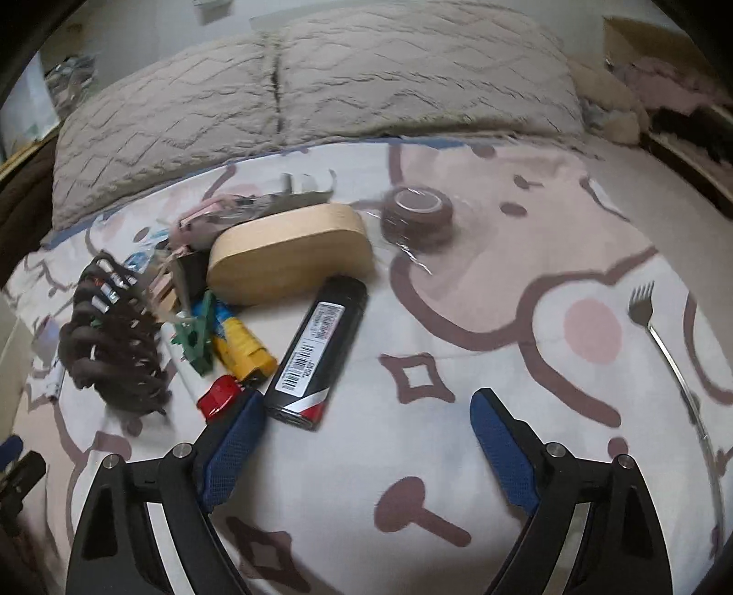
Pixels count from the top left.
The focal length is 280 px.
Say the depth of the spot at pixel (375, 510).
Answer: Its depth is about 81 mm.
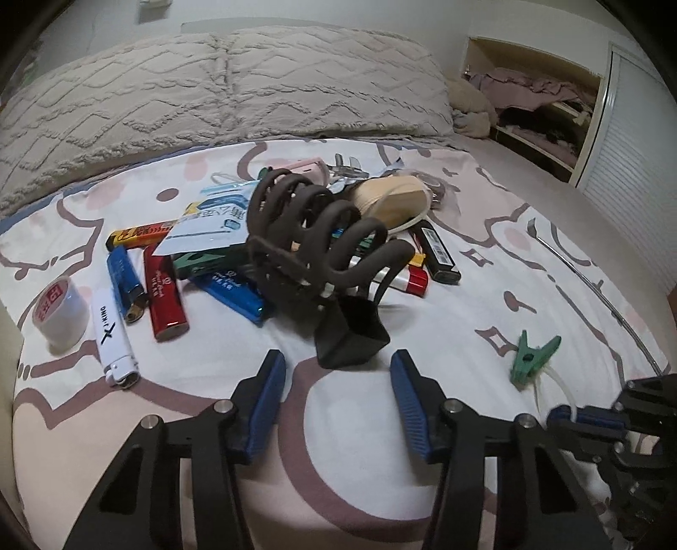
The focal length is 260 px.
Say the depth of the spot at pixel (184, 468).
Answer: Its depth is about 74 mm.
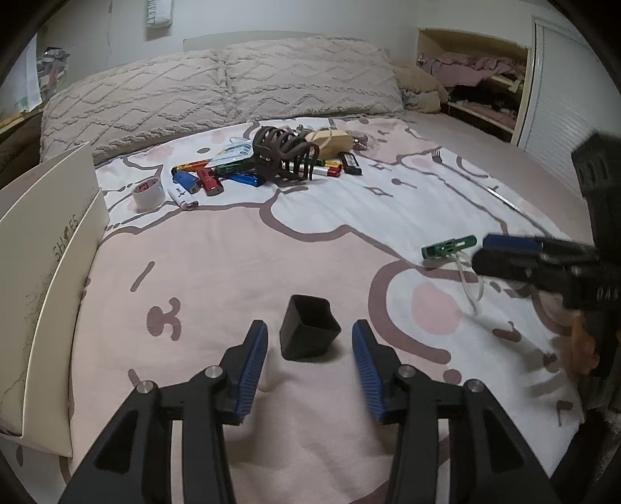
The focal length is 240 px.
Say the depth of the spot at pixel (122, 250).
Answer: Its depth is about 191 mm.
